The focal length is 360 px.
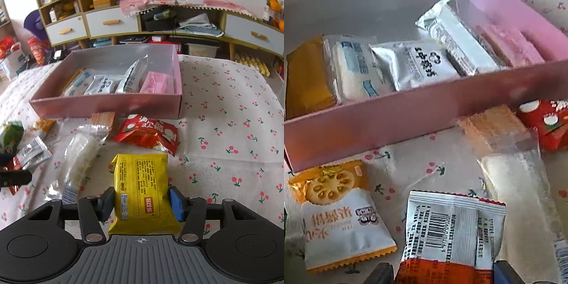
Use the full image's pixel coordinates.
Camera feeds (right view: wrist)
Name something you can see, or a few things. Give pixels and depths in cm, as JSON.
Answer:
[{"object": "pink box", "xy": [425, 108], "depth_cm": 24.2}, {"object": "orange-and-white packet", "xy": [450, 258], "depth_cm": 14.8}, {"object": "red packet", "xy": [561, 122], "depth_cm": 25.3}, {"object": "orange cracker packet", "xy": [342, 215], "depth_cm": 19.4}, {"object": "small orange wafer", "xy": [490, 122], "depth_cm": 25.0}]

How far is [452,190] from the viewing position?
0.754 ft

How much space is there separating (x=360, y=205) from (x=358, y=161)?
3.8cm

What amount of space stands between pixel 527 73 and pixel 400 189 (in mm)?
127

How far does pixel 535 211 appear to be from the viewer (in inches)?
7.77

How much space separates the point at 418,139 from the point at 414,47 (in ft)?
0.29

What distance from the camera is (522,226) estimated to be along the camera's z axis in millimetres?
193

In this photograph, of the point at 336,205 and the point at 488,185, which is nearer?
the point at 336,205

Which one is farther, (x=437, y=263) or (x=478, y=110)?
(x=478, y=110)

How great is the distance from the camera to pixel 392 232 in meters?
0.20

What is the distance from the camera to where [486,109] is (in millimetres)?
270

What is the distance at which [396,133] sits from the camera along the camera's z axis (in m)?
0.25

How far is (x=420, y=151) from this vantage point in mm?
251

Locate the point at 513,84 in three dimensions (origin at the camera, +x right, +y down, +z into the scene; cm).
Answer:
(6.4, -4.3, 26.2)

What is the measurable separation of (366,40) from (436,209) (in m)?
0.21

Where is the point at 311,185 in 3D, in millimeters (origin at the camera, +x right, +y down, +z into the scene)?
(-69, 25, 210)

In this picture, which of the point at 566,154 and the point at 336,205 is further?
the point at 566,154
